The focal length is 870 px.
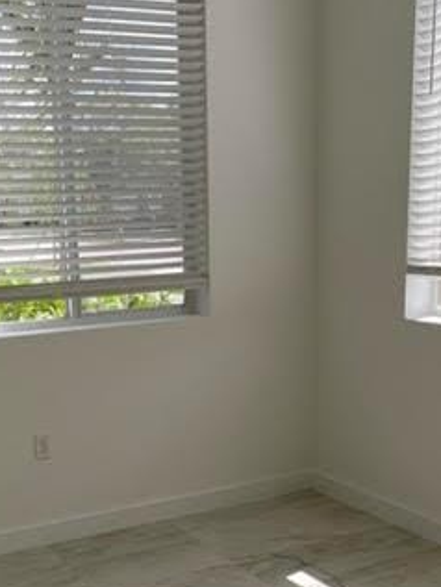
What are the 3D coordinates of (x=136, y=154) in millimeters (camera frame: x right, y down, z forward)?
(-352, -568, 3685)

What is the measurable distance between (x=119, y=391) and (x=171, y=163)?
0.99 metres

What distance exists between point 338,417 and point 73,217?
1.57 meters

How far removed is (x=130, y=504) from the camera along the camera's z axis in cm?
376

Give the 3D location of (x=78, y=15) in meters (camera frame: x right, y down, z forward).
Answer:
(-0.55, -1.07, 3.50)

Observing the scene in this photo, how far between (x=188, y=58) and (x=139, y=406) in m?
1.48

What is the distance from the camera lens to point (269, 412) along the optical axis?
4.13 m

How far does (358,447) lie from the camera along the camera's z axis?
4.01 m

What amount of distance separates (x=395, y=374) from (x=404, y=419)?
0.19 m

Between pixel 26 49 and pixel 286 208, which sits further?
pixel 286 208

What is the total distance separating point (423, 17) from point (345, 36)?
47 centimetres

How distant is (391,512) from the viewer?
380 centimetres

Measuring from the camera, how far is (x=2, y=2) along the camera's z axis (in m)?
3.34

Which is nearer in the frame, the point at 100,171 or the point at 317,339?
the point at 100,171

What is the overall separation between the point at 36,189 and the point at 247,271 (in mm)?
1054

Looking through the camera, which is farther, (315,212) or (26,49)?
(315,212)

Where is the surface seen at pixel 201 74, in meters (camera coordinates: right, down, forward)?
(-0.09, -0.91, 3.82)

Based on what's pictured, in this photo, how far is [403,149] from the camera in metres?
3.67

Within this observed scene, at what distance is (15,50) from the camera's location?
133 inches

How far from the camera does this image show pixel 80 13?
3507 mm

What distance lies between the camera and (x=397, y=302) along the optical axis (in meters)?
3.73
